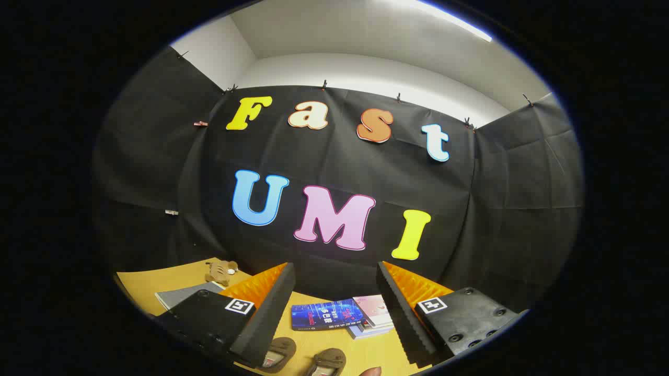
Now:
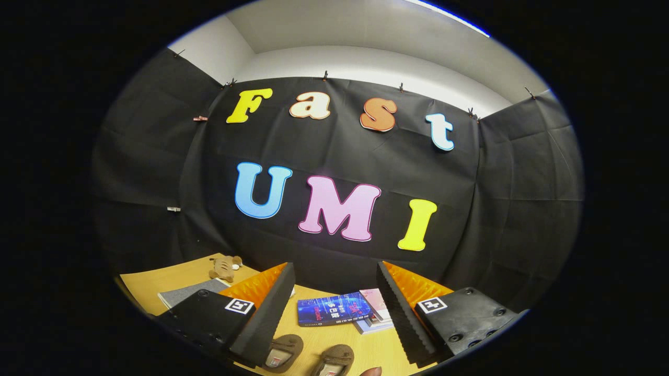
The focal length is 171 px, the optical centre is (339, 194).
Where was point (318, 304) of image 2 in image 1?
[311, 310]
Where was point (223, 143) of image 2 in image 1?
[223, 150]
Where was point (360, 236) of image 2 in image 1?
[354, 245]
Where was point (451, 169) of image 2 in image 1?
[445, 180]
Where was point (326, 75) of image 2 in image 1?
[325, 84]
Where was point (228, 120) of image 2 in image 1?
[227, 127]
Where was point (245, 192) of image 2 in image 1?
[243, 199]
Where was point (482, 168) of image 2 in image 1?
[477, 178]
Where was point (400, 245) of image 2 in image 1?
[394, 254]
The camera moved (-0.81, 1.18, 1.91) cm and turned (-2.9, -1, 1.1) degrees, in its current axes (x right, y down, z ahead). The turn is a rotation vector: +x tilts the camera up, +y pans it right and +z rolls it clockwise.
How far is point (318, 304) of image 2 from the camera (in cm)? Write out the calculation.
Same point in image 1: (311, 310)
Lens distortion: too large to triangulate
Estimated depth ≈ 52.9 cm
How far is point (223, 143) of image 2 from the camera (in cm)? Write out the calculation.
Same point in image 1: (223, 150)
Lens distortion: too large to triangulate
Estimated depth ≈ 86.7 cm
